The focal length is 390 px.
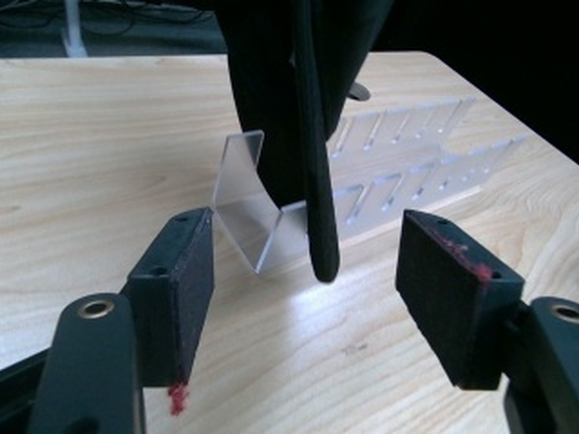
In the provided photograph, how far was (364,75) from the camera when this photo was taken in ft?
1.775

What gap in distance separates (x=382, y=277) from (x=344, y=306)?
0.151 ft

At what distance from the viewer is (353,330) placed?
0.859 ft

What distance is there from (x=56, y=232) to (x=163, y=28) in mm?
1845

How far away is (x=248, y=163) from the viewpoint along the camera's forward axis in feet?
0.907

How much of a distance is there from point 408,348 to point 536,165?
363 mm

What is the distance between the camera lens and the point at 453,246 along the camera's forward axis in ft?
0.277

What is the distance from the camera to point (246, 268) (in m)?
0.267

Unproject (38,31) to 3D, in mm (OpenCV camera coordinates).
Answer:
(-979, -724, 1473)

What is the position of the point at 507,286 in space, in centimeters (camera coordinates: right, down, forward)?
(3.9, 1.3, 7.2)

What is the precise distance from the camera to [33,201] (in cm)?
25.0

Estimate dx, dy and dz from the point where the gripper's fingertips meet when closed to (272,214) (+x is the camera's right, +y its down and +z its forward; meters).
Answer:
(-0.018, -0.010, 0.192)

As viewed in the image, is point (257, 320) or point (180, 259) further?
point (257, 320)

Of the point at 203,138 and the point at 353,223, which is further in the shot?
the point at 203,138

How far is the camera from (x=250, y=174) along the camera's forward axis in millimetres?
288

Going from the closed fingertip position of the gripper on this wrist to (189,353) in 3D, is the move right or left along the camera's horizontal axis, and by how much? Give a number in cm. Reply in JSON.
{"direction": "left", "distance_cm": 2.5}

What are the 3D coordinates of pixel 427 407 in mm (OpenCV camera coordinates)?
(84, 116, 242)

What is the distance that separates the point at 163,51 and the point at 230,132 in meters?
1.530

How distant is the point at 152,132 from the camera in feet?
1.079

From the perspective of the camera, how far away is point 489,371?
7.7 centimetres

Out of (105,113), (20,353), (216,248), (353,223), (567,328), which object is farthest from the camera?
(105,113)

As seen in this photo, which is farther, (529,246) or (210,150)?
(529,246)

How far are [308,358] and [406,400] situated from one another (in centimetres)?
6.5

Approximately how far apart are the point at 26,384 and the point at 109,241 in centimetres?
20.3

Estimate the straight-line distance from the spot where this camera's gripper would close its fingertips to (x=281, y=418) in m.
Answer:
0.141

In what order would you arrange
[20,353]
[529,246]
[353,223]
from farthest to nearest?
[529,246]
[353,223]
[20,353]

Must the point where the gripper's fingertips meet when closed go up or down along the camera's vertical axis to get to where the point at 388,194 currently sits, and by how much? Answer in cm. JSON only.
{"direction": "up", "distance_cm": 2.4}
